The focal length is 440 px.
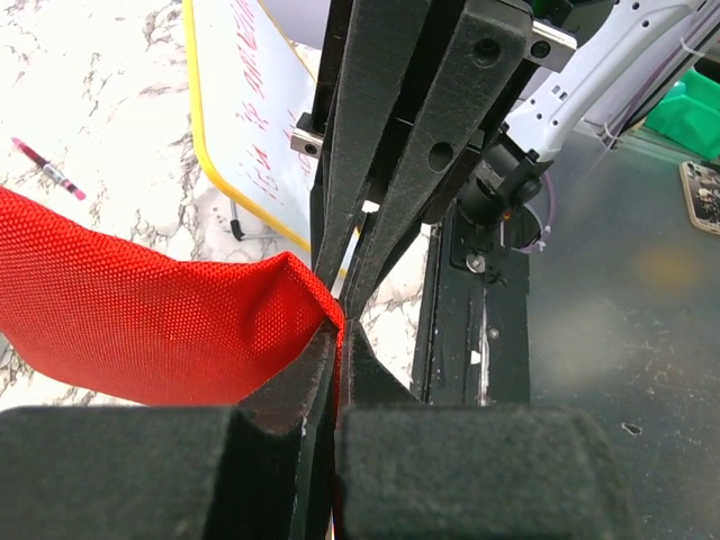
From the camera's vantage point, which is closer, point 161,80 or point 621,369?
point 621,369

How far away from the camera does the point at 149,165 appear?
549 millimetres

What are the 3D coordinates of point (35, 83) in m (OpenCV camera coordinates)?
(-0.429, -0.250, 0.570)

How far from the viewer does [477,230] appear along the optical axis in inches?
24.10

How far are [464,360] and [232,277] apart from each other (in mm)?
435

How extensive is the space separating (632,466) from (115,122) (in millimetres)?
764

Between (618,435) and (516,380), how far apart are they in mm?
136

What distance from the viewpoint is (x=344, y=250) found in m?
0.15

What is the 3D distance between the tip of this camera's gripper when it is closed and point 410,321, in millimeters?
388

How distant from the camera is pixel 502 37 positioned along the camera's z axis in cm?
11.1

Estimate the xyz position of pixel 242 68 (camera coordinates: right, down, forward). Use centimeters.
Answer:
(-10.9, -18.6, 39.3)

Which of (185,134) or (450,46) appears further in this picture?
(185,134)

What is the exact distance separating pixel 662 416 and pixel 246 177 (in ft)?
1.86

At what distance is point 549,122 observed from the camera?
470 mm

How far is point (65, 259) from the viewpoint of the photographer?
0.12 metres

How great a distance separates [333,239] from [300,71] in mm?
517

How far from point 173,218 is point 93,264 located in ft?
1.41

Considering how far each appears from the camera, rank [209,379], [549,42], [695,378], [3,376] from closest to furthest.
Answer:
[549,42] → [209,379] → [3,376] → [695,378]

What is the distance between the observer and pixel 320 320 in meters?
0.14

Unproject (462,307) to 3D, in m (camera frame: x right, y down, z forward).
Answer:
(0.125, 0.041, 0.557)

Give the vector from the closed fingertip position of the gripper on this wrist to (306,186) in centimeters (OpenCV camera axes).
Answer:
(-5.0, -10.7, 28.9)

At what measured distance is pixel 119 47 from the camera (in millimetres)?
636

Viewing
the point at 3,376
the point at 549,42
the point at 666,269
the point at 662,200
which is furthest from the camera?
the point at 662,200

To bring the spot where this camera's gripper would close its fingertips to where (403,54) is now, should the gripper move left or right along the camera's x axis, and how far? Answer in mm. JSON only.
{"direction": "right", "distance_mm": 17}

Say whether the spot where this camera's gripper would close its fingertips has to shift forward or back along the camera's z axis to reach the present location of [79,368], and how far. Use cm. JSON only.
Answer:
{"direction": "forward", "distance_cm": 2.2}

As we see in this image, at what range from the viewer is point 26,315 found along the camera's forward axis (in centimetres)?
14.2

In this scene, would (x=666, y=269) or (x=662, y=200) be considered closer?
(x=666, y=269)
